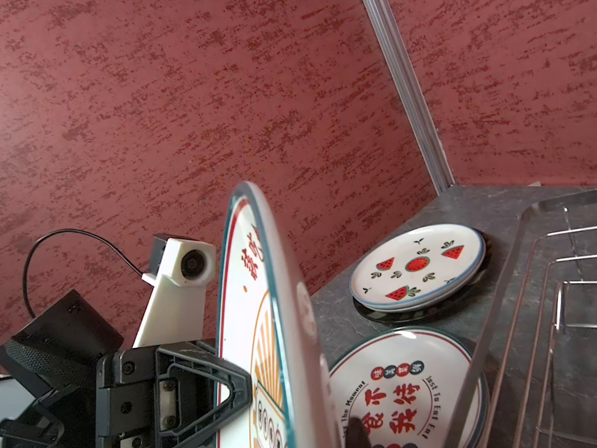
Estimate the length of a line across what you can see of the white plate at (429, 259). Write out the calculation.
Actual size ≈ 20.5 cm
Edges: (354, 297), (479, 234)
Size in pixels = √((479 - 354)² + (297 - 234)²) = 140 px
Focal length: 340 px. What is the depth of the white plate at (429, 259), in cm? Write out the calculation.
Distance from the camera = focal length · actual size / size in pixels = 340 · 20.5 / 140 = 49.8 cm
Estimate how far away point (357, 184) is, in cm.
77.2
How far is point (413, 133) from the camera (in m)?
0.810
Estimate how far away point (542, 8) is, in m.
0.479
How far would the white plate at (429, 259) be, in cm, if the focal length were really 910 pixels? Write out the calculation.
Distance from the camera = focal length · actual size / size in pixels = 910 · 20.5 / 140 = 133.2 cm
